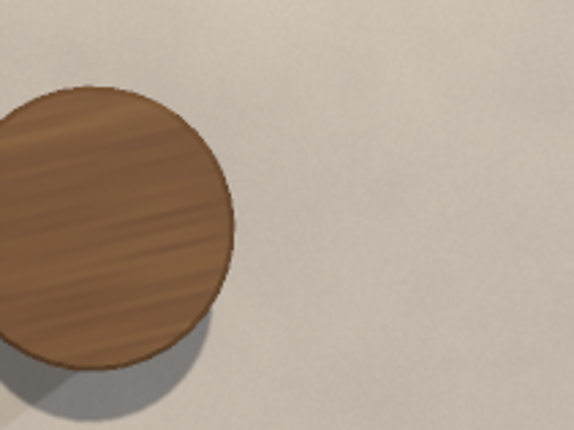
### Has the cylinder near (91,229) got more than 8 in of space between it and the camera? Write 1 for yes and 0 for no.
0

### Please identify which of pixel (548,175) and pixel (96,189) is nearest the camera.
pixel (96,189)

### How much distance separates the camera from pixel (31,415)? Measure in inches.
7.4 in

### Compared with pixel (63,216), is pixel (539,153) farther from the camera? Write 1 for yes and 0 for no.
1

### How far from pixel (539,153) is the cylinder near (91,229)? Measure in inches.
2.9 in

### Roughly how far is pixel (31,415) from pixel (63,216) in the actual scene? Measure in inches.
1.8 in

